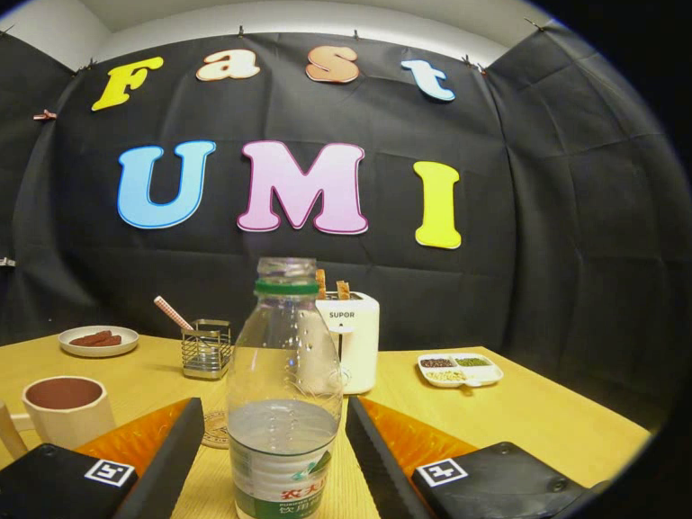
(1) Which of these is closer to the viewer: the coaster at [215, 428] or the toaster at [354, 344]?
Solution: the coaster
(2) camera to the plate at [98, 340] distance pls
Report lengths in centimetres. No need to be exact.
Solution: 45 cm
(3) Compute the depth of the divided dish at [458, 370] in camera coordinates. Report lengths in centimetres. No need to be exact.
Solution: 48 cm
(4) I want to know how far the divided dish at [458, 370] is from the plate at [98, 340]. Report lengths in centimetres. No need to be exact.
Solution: 74 cm
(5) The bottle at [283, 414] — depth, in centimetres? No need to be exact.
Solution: 12 cm
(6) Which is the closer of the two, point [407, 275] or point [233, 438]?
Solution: point [233, 438]
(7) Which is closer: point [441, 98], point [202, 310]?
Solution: point [202, 310]
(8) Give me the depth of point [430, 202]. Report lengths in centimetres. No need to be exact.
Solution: 82 cm
